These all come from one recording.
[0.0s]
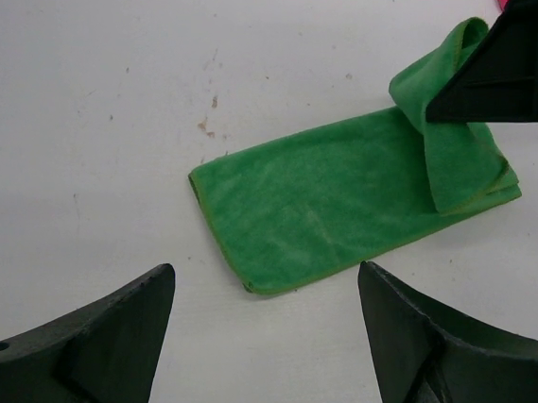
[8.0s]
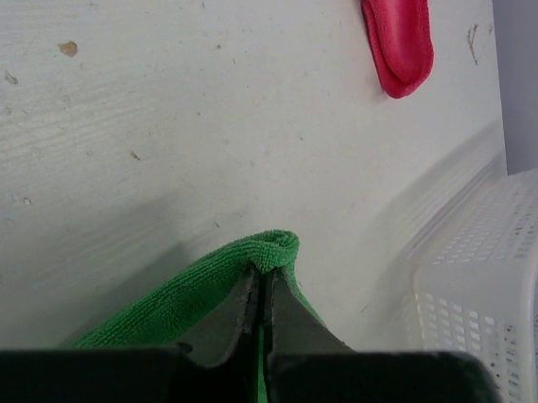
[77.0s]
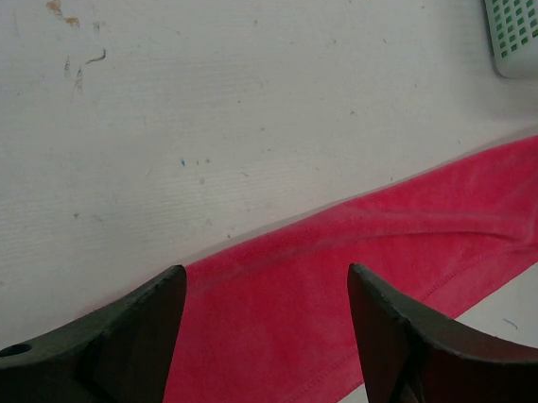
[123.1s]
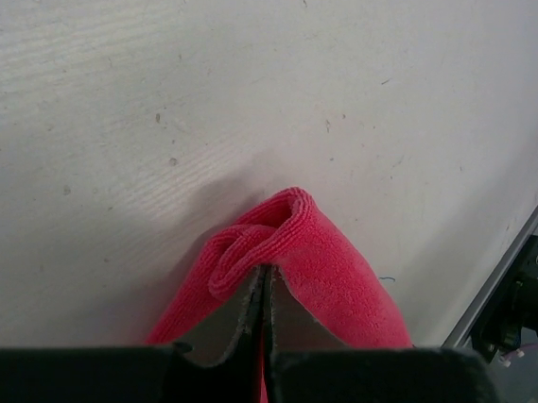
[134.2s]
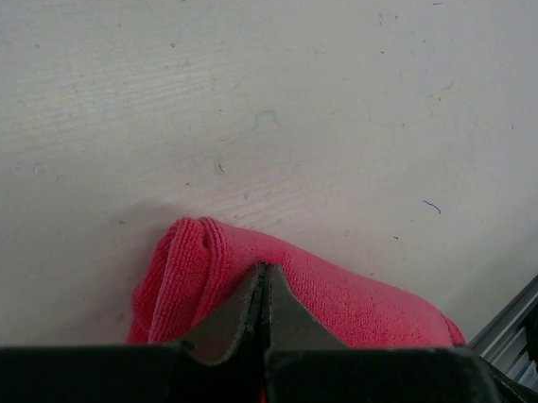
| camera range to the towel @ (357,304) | 15.4 cm |
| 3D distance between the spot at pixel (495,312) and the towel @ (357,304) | 25.2 cm |
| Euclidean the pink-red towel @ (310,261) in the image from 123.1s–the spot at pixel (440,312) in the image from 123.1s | 25.7 cm |
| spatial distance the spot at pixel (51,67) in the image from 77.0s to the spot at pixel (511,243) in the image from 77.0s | 44.0 cm |
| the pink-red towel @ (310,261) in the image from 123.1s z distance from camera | 15.7 cm |
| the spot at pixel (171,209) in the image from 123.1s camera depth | 16.2 cm |
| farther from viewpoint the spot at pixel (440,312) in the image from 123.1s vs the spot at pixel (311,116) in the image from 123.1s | the spot at pixel (440,312) in the image from 123.1s |
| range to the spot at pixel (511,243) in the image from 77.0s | 37.5 cm |
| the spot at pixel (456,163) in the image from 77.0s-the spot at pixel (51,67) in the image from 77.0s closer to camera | the spot at pixel (51,67) in the image from 77.0s |
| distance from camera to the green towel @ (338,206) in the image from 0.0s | 36.7 cm |
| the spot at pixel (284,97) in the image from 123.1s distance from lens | 19.1 cm |
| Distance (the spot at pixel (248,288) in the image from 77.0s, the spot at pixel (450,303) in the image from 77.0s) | 20.1 cm |
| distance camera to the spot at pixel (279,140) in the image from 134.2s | 19.3 cm |
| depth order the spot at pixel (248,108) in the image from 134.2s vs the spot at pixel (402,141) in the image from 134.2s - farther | the spot at pixel (402,141) in the image from 134.2s |
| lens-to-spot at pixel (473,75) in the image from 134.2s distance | 28.4 cm |
